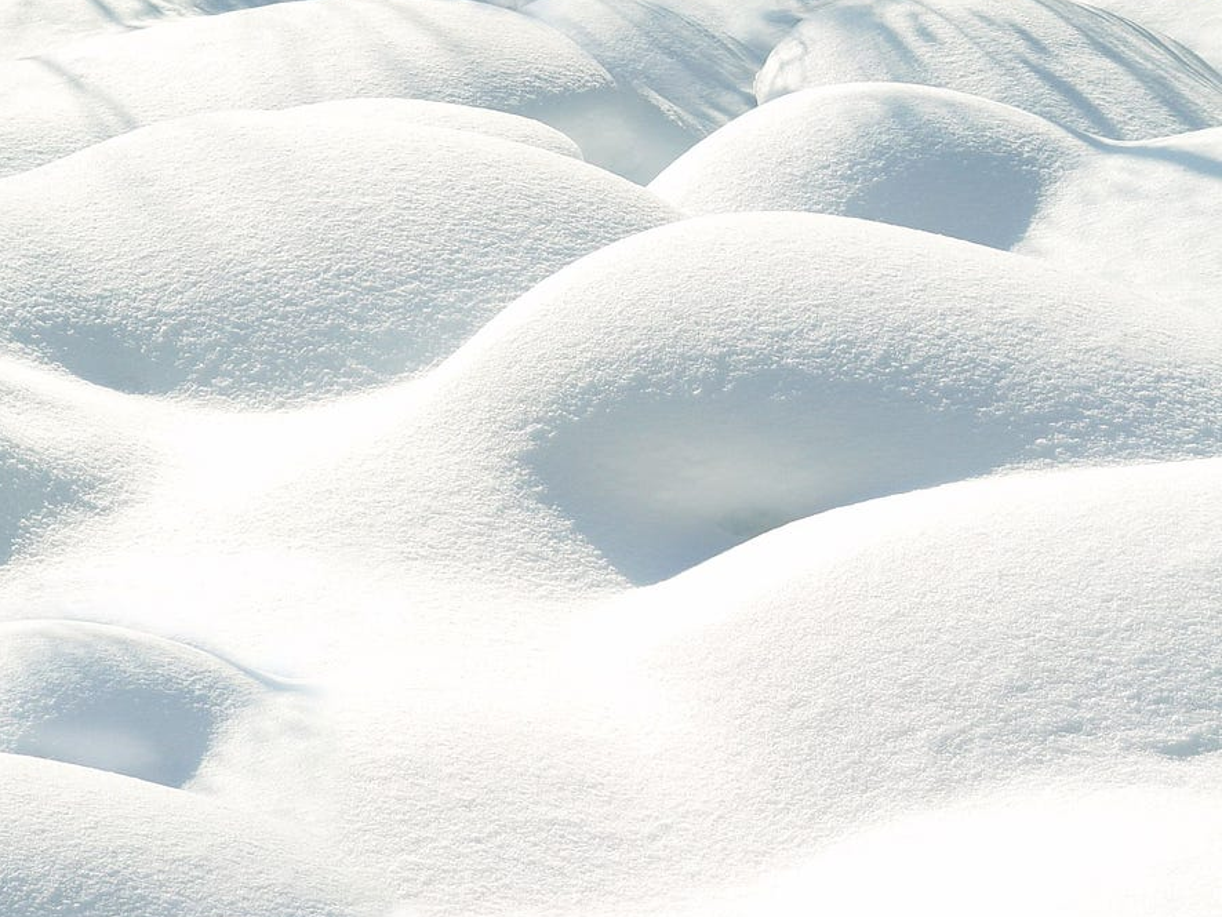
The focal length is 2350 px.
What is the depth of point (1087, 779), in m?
3.303
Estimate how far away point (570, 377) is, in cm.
399.4
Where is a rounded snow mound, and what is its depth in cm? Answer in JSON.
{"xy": [879, 163], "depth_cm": 483.8}
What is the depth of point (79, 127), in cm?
513.8
